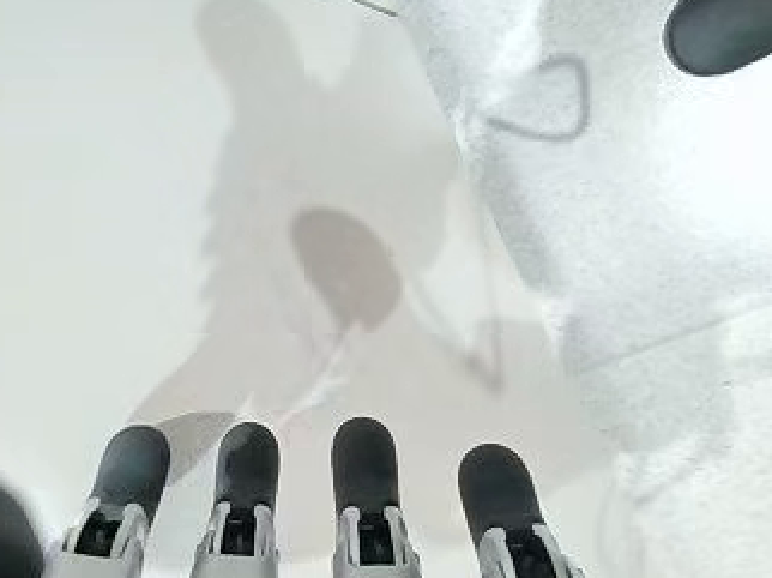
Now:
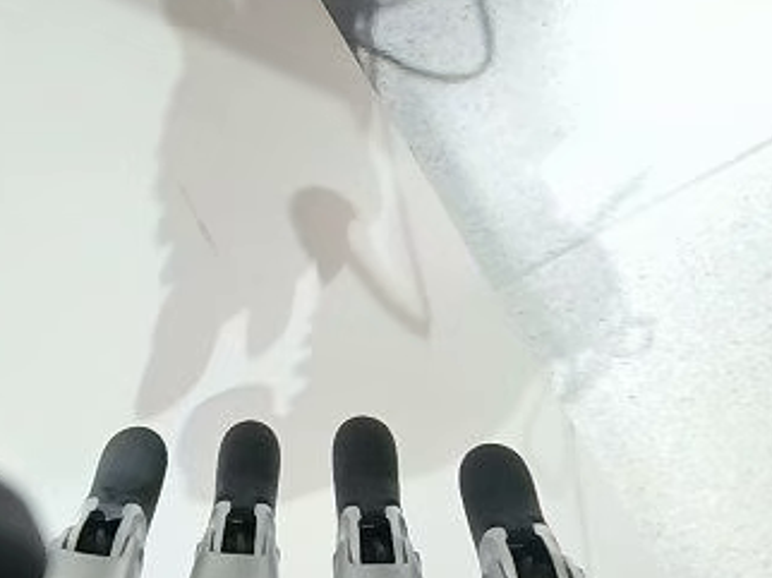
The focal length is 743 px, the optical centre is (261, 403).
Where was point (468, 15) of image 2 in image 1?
[571, 104]
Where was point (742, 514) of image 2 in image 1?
out of view
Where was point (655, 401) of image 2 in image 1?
[729, 512]
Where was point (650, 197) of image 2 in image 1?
[745, 303]
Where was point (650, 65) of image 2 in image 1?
[759, 172]
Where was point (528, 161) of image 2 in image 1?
[619, 252]
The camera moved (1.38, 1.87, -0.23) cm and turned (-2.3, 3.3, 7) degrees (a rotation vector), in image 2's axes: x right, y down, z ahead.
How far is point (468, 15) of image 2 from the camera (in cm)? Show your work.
Same point in image 1: (571, 104)
Lens distortion: too large to triangulate
Depth by eye ≈ 53.7 cm
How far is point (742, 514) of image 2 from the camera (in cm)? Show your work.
Same point in image 1: out of view, so can't triangulate
Depth by eye ≈ 61.2 cm
